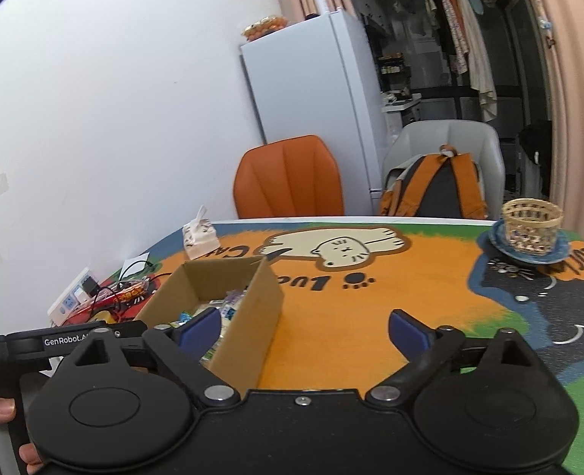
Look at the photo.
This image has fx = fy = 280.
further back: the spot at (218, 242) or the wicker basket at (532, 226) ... The spot at (218, 242)
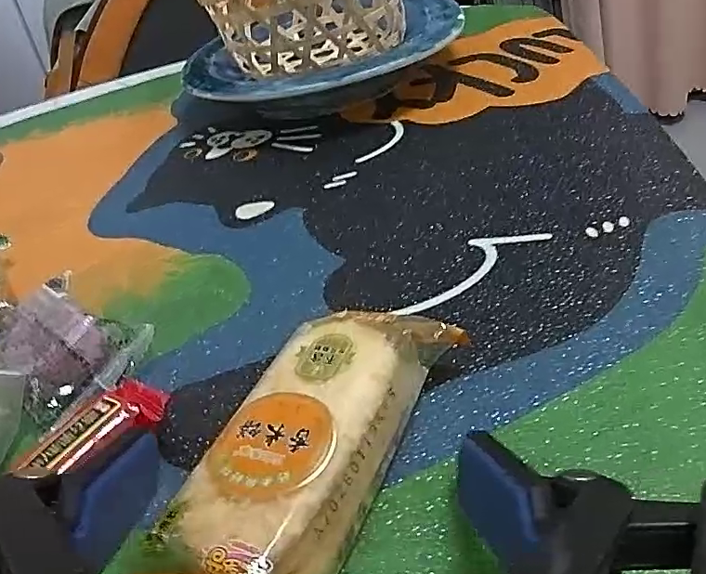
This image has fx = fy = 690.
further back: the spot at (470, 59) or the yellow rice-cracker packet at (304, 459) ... The spot at (470, 59)
